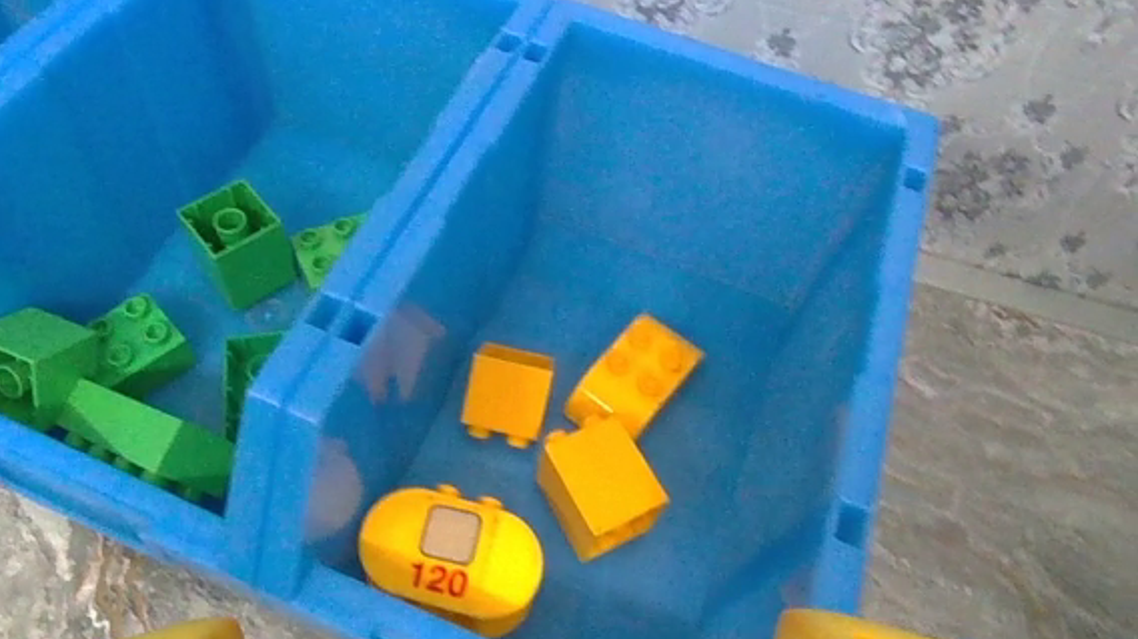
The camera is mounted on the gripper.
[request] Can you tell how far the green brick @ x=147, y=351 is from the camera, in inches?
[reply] 12.3
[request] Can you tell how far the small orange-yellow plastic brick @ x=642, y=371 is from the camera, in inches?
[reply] 12.7
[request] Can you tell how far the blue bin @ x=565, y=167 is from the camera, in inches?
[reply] 13.7
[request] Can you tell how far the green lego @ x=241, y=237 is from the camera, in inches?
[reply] 12.8
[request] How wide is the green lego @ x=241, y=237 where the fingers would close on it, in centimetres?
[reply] 3.5
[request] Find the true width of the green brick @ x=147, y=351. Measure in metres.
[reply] 0.035
